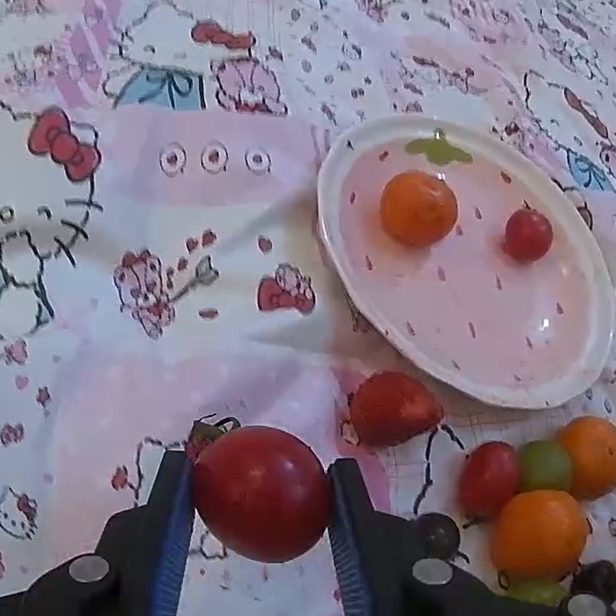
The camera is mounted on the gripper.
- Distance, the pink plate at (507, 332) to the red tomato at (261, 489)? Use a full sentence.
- The real-world distance between the pink plate at (507, 332) and the red tomato at (261, 489) is approximately 8.8 inches.
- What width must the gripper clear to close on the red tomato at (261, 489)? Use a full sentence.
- The real-world width of the red tomato at (261, 489) is close to 1.3 inches.
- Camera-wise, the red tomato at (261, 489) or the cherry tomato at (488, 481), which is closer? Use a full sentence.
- Out of the red tomato at (261, 489) and the cherry tomato at (488, 481), closest to the camera is the red tomato.
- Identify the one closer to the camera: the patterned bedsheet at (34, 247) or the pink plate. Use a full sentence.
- Checking the patterned bedsheet against the pink plate, the one with less depth is the patterned bedsheet.
